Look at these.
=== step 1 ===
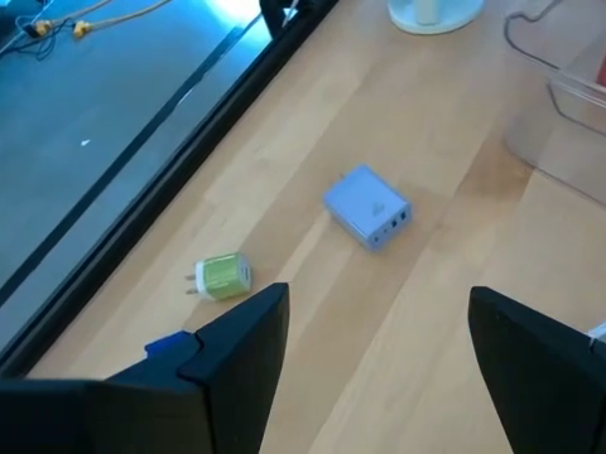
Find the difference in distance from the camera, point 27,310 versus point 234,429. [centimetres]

147.0 cm.

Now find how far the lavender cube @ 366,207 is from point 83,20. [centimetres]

281.7 cm.

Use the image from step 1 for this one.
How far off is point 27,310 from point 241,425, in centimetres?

177.9 cm.

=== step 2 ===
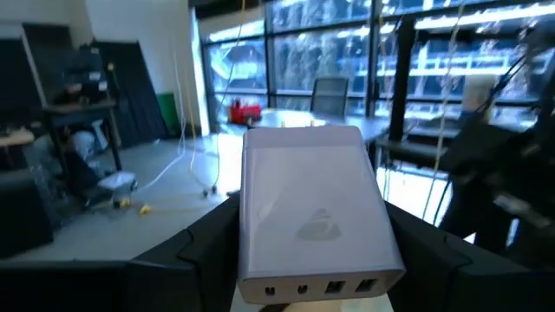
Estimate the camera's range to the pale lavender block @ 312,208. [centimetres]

8.3 cm.

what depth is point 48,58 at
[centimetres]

235.3 cm.

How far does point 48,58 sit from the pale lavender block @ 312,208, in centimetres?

313.2 cm.

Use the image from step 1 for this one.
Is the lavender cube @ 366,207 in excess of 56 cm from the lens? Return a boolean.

False

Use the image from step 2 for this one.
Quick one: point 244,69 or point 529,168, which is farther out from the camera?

Point 244,69.

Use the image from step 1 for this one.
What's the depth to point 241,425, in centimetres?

7.4 cm.

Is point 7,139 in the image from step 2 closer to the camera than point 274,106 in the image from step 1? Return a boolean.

False

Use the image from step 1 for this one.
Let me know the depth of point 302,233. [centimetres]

35.0 cm.

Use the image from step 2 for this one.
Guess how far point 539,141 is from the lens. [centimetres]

21.0 cm.

